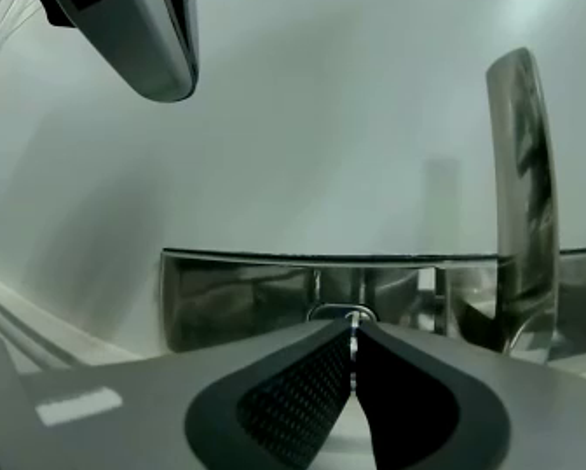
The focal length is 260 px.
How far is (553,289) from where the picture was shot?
61 millimetres

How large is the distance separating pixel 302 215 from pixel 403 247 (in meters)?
0.063

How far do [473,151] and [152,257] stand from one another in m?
0.231

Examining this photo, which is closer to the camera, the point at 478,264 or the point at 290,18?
the point at 478,264

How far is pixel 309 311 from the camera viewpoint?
0.149 meters

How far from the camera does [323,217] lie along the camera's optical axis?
156 millimetres

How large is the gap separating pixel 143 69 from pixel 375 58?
0.456 ft

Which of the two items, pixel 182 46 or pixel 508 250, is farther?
pixel 182 46

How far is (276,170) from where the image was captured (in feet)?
0.547

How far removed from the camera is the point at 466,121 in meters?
0.129

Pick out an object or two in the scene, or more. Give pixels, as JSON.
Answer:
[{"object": "thin key", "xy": [353, 320]}]

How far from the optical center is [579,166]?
0.334ft

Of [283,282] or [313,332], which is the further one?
[283,282]

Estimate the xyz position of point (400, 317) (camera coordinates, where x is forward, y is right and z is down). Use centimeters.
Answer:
(13.1, 5.5, 4.5)

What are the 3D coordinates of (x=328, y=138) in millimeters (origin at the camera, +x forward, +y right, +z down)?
(157, 21, -60)

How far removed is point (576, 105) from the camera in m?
0.100

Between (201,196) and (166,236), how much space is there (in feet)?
0.131

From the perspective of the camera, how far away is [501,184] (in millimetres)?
80
